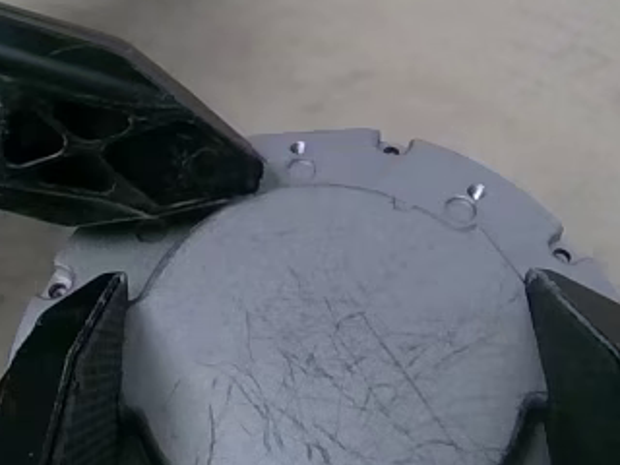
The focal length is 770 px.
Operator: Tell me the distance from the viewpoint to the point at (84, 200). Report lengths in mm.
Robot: Maybe 107mm.
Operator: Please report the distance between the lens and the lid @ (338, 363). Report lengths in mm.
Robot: The camera is 98mm from the lid @ (338, 363).
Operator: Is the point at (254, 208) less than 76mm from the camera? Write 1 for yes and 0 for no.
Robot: 0
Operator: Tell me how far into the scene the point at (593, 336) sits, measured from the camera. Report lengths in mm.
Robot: 89mm, roughly.
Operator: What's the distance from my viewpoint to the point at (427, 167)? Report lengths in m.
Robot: It's about 0.120m away.
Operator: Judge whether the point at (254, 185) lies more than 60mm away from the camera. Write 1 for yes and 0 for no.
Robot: 1
